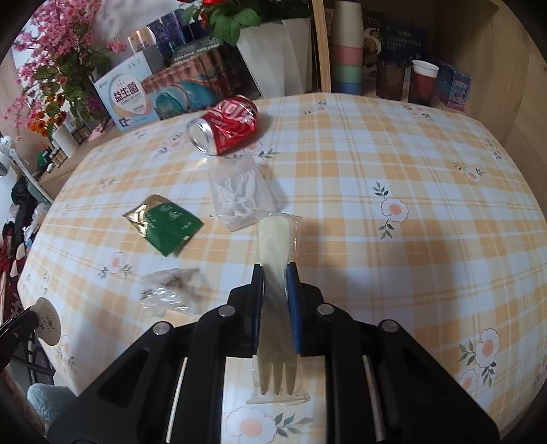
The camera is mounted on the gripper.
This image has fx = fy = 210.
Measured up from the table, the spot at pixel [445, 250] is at 0.0 centimeters.
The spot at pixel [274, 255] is 4.3 centimeters above the table.
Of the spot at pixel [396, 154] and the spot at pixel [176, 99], the spot at pixel [396, 154] is lower.
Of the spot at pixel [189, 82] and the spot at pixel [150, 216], the spot at pixel [150, 216] is lower.
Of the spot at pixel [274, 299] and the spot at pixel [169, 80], the spot at pixel [274, 299] is lower.
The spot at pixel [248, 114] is 3.5 centimeters above the table.
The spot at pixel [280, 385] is 3.4 centimeters above the table.
